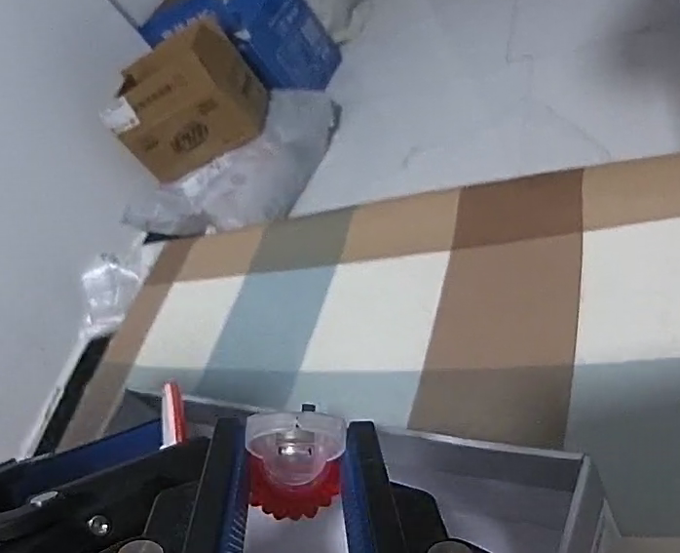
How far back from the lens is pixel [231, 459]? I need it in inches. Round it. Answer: Approx. 4 in
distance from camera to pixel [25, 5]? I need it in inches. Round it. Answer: Approx. 41 in
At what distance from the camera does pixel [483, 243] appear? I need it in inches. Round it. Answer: Approx. 11 in
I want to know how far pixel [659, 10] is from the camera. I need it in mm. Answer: Approx. 966 mm
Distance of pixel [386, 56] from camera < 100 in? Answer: Yes
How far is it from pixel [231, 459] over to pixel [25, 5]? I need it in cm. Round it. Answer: Approx. 127 cm
